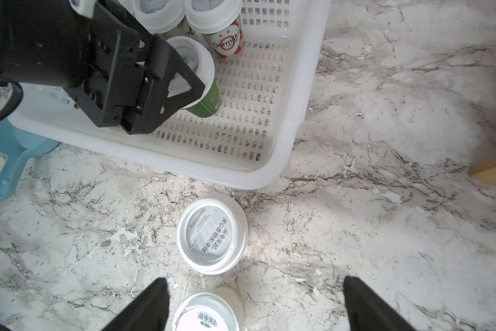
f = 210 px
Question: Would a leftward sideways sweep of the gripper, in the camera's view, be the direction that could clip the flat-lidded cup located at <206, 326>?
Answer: Yes

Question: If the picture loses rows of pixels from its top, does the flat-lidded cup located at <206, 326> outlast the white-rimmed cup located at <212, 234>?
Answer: Yes

